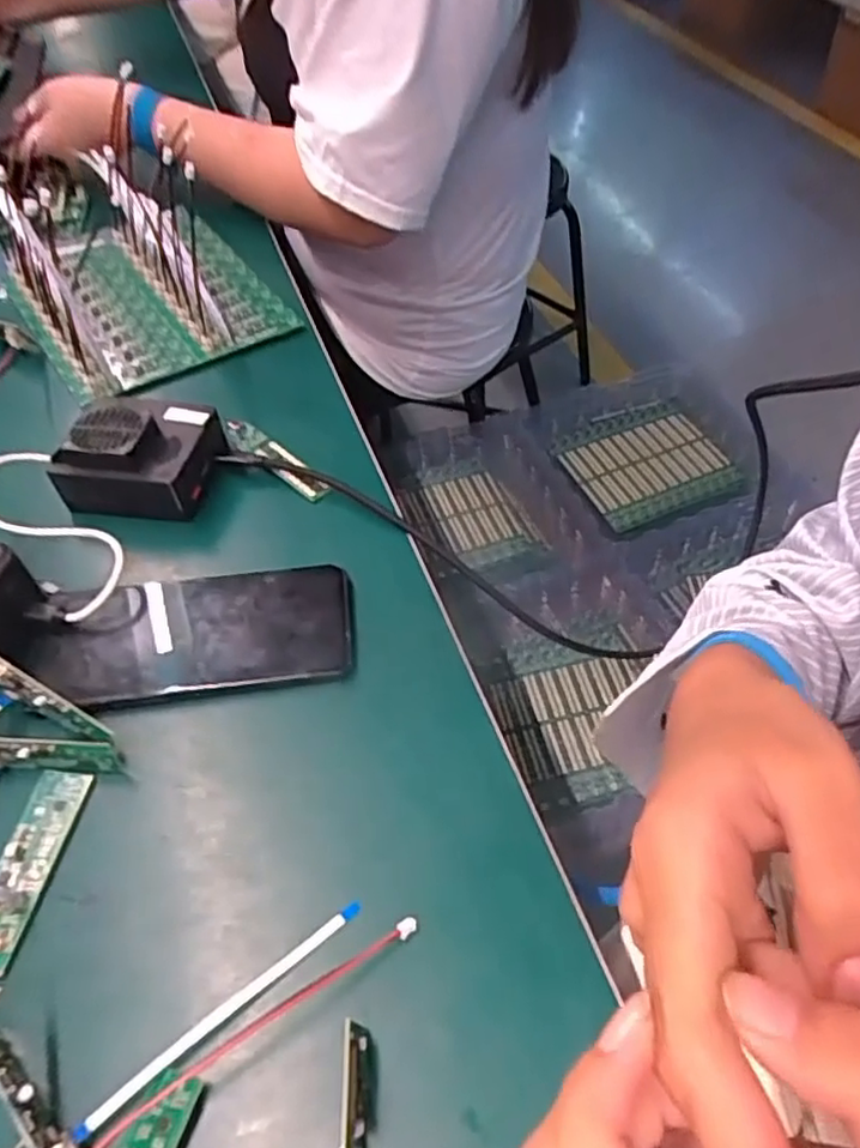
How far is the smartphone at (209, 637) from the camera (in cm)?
39.8
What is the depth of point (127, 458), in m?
0.438
